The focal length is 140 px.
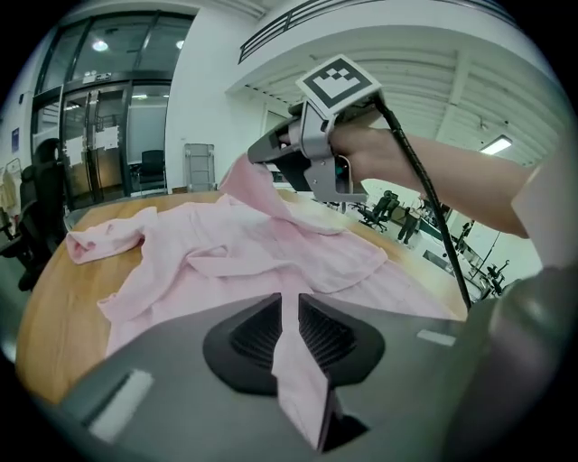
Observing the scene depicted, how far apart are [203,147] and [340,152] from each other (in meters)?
3.520

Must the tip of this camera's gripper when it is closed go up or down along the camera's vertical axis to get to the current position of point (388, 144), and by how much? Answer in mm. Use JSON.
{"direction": "up", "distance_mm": 139}

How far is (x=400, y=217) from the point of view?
417.1 cm

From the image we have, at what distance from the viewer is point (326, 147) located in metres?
0.123

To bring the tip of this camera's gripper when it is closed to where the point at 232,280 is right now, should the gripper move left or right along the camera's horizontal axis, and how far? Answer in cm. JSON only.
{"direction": "left", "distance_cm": 8.9}

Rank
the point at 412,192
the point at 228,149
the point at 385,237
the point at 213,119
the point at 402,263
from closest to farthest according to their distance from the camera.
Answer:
the point at 402,263, the point at 385,237, the point at 213,119, the point at 228,149, the point at 412,192

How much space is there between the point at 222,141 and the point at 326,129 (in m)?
3.693

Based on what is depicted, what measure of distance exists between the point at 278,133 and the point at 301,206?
0.443 metres

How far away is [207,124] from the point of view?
235.6cm

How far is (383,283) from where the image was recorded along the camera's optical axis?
23.5 cm

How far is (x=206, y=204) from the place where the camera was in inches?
15.77

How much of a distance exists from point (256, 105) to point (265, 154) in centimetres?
415.5

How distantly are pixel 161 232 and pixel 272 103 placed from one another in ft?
14.715

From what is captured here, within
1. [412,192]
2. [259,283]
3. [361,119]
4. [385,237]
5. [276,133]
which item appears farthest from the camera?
[412,192]

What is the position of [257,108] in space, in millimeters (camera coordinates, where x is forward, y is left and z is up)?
(2872, 784, 3164)

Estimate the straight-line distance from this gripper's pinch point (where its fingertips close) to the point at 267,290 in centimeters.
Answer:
9.3

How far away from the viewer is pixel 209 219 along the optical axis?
0.312m

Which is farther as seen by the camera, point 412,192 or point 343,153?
point 412,192

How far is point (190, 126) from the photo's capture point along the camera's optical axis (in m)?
2.142

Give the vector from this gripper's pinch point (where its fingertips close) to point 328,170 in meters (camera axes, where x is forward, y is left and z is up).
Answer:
(0.029, -0.036, 0.116)

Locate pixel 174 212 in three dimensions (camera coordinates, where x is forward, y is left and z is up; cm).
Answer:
(31.0, 30.9, 4.3)

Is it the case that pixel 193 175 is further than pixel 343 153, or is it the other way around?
pixel 193 175

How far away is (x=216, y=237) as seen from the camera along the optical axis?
0.246m

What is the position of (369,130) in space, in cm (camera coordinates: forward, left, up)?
(11.4, -8.7, 10.5)

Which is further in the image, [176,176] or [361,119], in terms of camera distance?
[176,176]

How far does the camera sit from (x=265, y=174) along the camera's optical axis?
22.1cm

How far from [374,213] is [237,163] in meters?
3.768
